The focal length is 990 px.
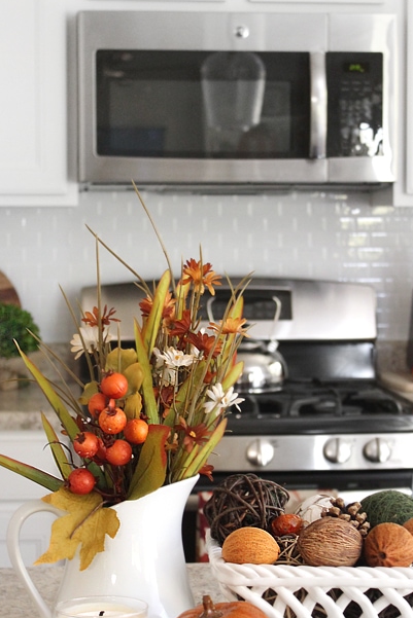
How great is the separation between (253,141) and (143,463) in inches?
74.4

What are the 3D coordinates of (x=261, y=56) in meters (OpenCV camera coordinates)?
(0.15, -0.68, 2.70)

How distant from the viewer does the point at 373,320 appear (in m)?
3.01

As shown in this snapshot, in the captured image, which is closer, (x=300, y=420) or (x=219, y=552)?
(x=219, y=552)

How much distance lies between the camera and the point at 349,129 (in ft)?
8.93

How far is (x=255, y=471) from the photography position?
2358 millimetres

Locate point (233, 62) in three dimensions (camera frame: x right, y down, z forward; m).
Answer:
(0.07, -0.67, 2.70)

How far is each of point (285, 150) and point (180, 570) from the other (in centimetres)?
188

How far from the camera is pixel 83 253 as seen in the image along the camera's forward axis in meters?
3.08

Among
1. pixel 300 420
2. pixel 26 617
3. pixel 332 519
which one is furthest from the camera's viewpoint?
pixel 300 420

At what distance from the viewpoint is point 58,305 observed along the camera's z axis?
3.09 m

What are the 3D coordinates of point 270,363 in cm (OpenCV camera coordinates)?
(18, 15, 273)

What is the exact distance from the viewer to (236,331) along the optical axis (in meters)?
0.95

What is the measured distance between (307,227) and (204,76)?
65cm

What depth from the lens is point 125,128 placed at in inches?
106

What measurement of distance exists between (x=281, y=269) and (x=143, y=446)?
223 centimetres

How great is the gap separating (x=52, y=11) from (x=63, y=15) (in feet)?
0.10

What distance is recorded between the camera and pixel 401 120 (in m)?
2.79

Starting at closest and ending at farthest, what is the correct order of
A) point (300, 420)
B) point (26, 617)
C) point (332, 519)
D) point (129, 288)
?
1. point (332, 519)
2. point (26, 617)
3. point (300, 420)
4. point (129, 288)

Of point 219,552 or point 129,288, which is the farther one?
point 129,288

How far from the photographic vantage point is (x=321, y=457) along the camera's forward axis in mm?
2344

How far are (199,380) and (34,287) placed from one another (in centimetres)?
218
